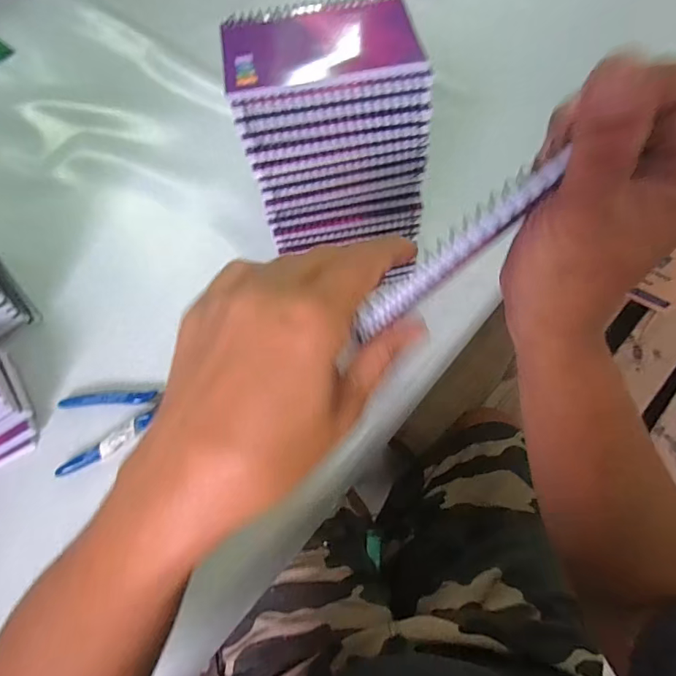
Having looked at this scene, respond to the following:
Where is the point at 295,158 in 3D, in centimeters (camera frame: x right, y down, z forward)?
(-3.0, -12.8, 31.3)

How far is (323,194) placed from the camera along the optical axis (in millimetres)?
345

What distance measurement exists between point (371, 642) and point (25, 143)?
76.7 cm

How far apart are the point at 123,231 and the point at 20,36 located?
0.450m

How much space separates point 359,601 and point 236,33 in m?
0.503

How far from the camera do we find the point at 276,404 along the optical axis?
150 millimetres

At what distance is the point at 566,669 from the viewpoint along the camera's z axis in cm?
39.8

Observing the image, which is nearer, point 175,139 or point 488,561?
point 488,561

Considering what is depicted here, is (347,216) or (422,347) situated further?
(422,347)

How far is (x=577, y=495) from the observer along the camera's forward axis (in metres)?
0.247

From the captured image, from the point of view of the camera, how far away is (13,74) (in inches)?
26.33

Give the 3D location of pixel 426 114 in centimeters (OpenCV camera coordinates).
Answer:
(6.1, -15.3, 30.2)

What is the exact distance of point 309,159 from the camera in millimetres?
315

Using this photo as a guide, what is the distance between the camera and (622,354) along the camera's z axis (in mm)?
1091

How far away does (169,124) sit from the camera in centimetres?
59.0

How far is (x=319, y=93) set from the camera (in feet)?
0.914

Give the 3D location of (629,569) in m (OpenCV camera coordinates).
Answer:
(0.160, 0.126, 0.248)

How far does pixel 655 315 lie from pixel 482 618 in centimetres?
96.1

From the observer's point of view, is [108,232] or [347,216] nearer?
[347,216]

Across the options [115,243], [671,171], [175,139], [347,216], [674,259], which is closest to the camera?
[671,171]

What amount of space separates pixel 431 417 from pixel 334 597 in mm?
387

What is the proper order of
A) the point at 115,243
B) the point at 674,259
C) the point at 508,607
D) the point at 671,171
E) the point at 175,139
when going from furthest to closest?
the point at 674,259, the point at 175,139, the point at 115,243, the point at 508,607, the point at 671,171

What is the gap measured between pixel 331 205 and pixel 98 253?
29.3cm
